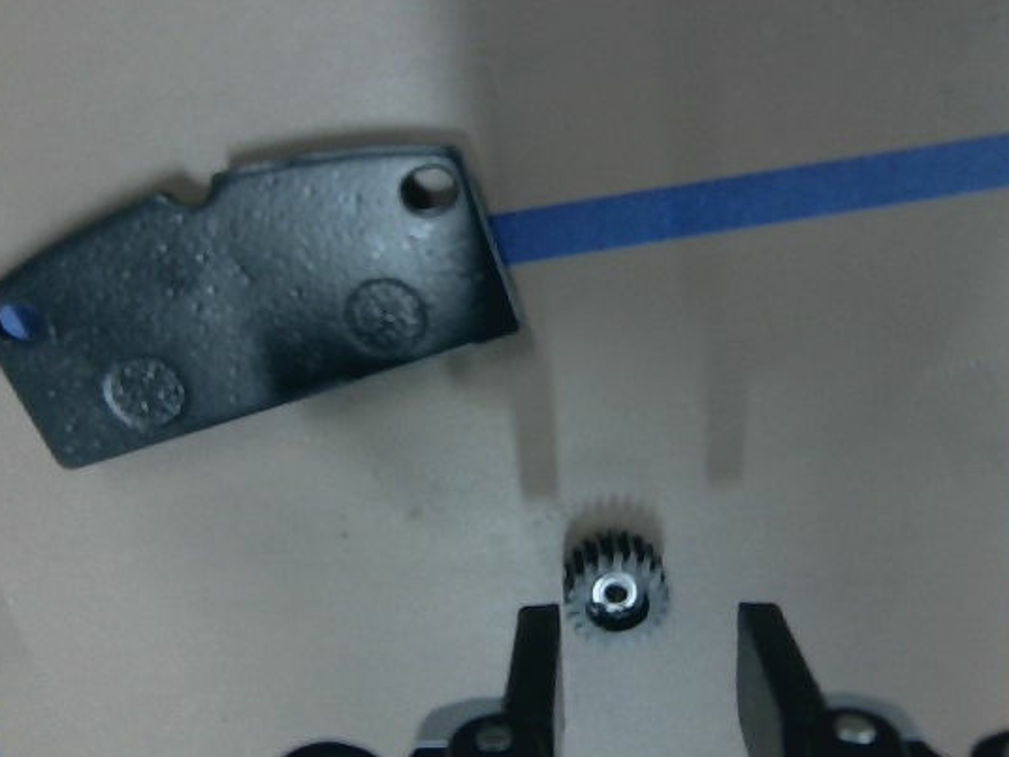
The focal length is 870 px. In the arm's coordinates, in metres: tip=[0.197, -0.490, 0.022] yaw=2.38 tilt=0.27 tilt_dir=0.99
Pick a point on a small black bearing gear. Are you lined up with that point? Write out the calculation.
Small black bearing gear: pixel (614, 592)
Where the gripper would land: (634, 573)
Gap right in the picture ~ -0.004 m
Gap up in the picture ~ -0.005 m
Picture right, in the arm's axes = (cos(yaw), sin(yaw)) = (cos(2.38), sin(2.38)) = (-0.724, 0.690)
Picture up, in the arm's axes = (-sin(yaw), cos(yaw)) = (-0.690, -0.724)
Move = gap right * picture right + gap up * picture up = -0.004 * (-0.724, 0.690) + (-0.005) * (-0.690, -0.724) = (0.006, 0.001) m
Goal = tip + move = (0.197, -0.490) + (0.006, 0.001) = (0.203, -0.489) m
Length of the move = sqrt(0.006**2 + 0.001**2) = 0.006 m
Lined up (within 0.02 m)? 0.006 < 0.02, so yes
